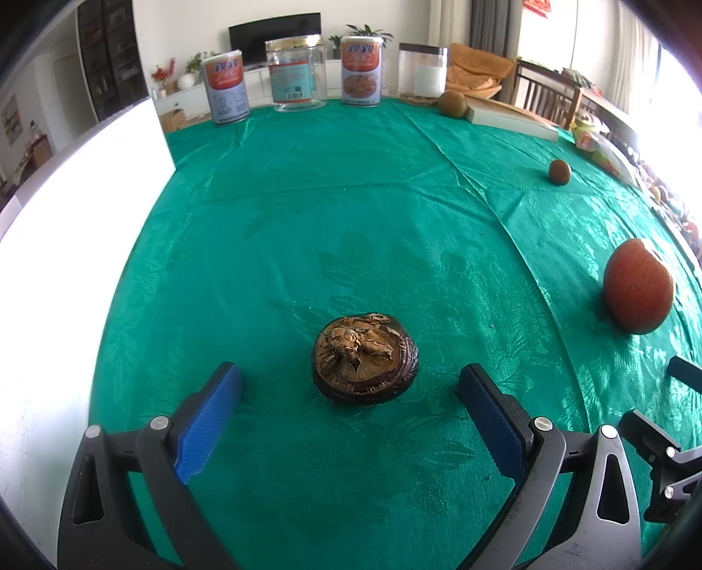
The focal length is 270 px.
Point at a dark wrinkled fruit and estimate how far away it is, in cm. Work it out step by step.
Pixel: (364, 358)
Endpoints: (312, 359), (417, 359)
Size in pixels = 417 - 312 = 105 px
Real size: about 3.9 cm
Depth = focal length * real size / size in pixels = 270 * 3.9 / 105 = 10.0 cm
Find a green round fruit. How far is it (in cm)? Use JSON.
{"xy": [453, 104], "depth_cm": 31.5}
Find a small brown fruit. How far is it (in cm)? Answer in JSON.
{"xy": [560, 172], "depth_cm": 21.3}
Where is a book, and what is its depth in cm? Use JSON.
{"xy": [511, 121], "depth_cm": 31.9}
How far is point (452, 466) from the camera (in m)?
0.087
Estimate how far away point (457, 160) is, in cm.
23.6
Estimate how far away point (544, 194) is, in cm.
21.0
